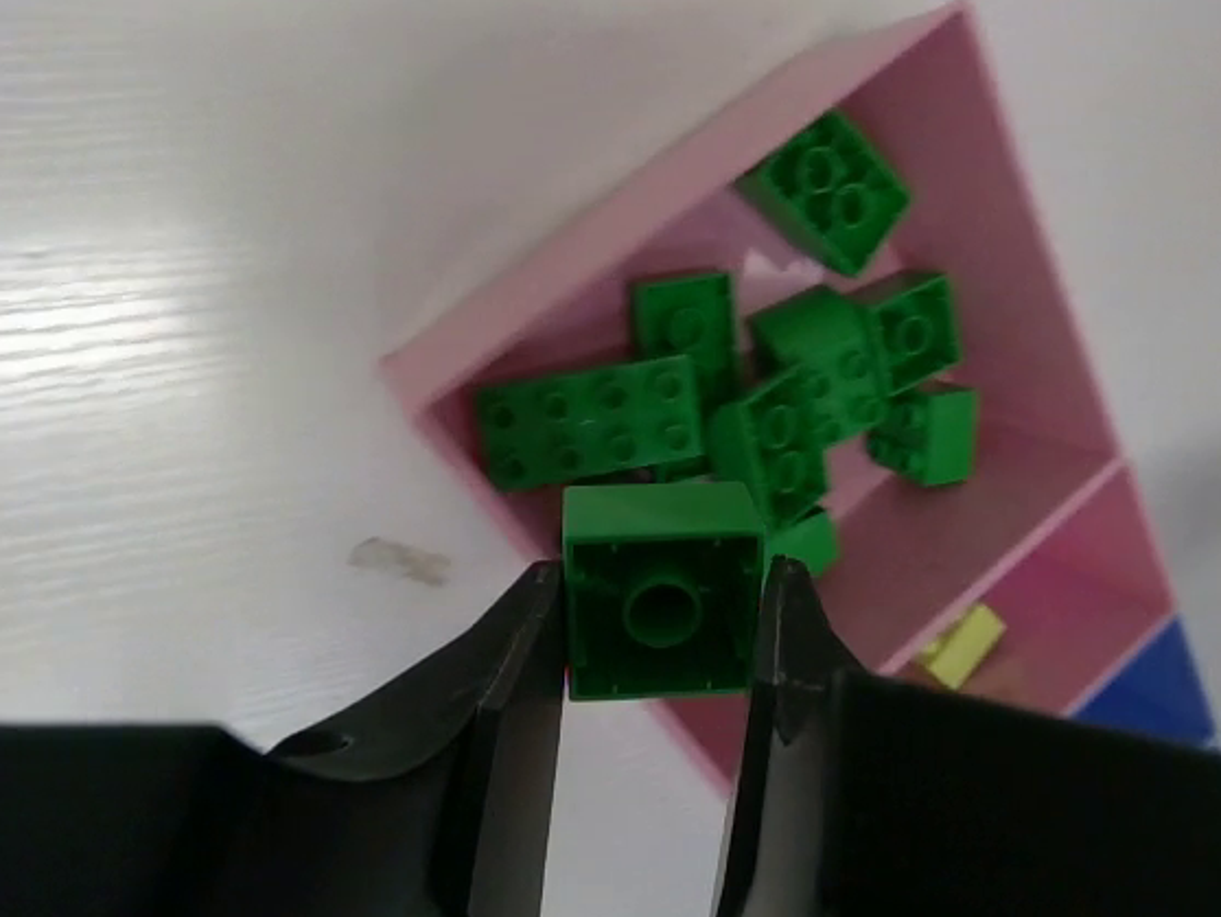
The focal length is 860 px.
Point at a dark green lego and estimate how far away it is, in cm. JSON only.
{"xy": [664, 559], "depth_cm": 13.7}
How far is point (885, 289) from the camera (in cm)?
28.1
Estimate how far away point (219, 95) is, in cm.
20.9
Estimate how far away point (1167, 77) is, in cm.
32.7
